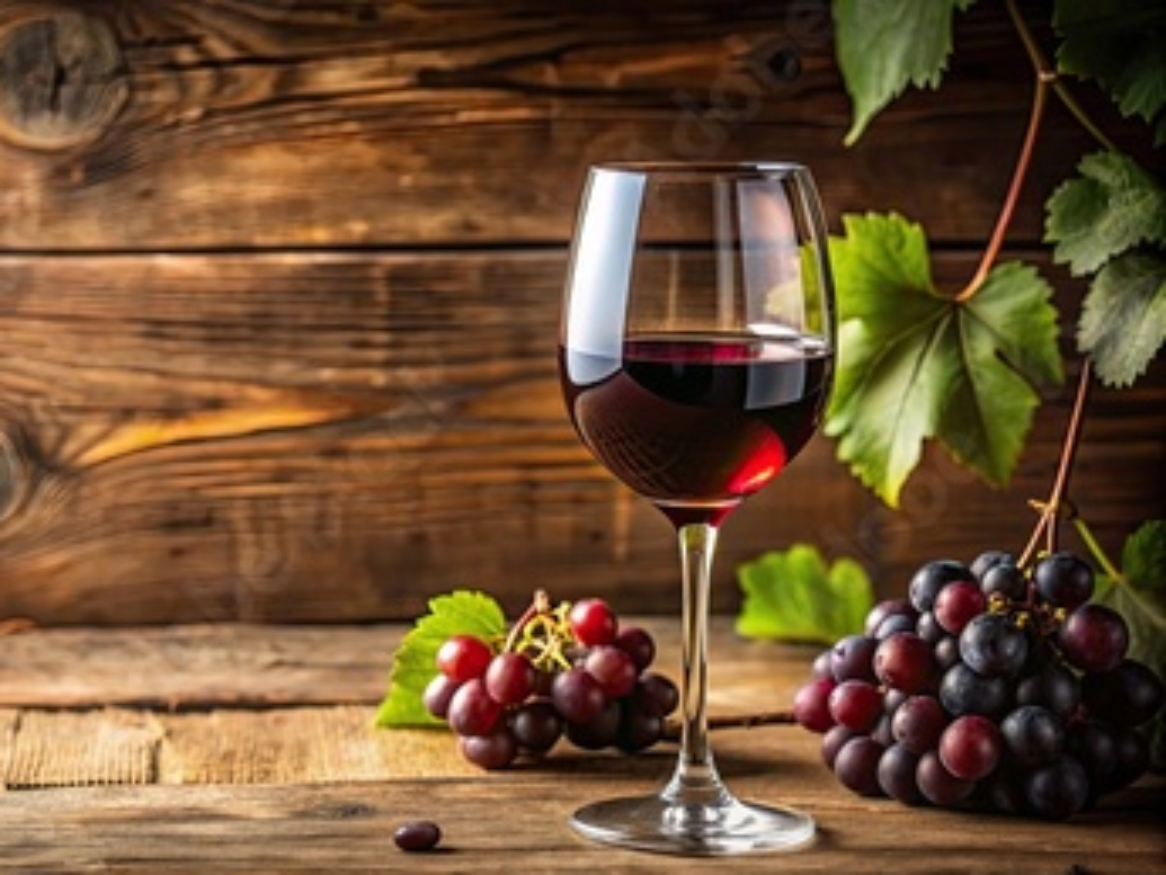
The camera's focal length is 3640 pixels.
Q: What is the distance between the camera and the wine glass stem @ [697, 677]?
A: 112 cm
Q: Depth to the green grape leaf @ [934, 359], please.
A: 127 cm
Q: What's the camera depth reading for the surface at [681, 481]?
A: 110 cm
Q: Check: the wine glass @ [697, 413] nearer than 47 cm to camera?
A: no
Q: Depth reading at the surface at [907, 400]?
A: 127 cm
Q: Guess how far the surface at [410, 76] is from the lens.
A: 140 cm
Q: If you stretched a string from the green grape leaf @ [934, 359] straight to the wine glass stem @ [697, 677], how long would it be?
A: 21 cm
Q: At what distance from the camera does the surface at [498, 386] appear?
A: 143 cm
